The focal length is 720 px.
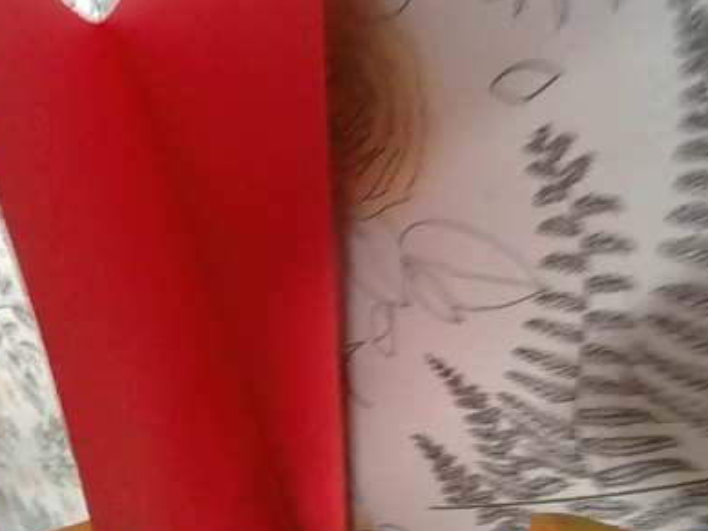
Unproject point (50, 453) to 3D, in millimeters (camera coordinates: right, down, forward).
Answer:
(-150, 93, 346)

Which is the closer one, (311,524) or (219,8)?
(219,8)

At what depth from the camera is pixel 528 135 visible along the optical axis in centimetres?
9.3

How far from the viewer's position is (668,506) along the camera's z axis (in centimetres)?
9.8

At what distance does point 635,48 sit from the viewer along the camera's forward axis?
0.080 meters

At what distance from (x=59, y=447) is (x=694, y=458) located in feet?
0.992

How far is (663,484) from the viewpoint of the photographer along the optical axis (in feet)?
0.321

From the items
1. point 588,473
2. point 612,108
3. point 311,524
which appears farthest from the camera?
point 311,524

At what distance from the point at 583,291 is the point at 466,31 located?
3.7 cm

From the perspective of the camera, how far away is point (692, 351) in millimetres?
88

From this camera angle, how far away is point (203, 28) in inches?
4.43

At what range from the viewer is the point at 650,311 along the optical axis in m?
0.090

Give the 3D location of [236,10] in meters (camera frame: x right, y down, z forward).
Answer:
(-0.018, -0.038, 0.108)

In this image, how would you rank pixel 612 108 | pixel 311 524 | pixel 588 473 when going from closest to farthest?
pixel 612 108 → pixel 588 473 → pixel 311 524

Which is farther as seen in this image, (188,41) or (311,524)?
(311,524)

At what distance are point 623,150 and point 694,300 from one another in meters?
0.019

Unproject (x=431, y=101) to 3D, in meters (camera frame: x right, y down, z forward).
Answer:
(0.011, -0.023, 0.102)

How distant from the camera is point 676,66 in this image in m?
0.078

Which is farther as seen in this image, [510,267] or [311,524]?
[311,524]

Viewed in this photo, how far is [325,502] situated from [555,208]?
0.288 feet

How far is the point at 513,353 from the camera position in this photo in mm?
108
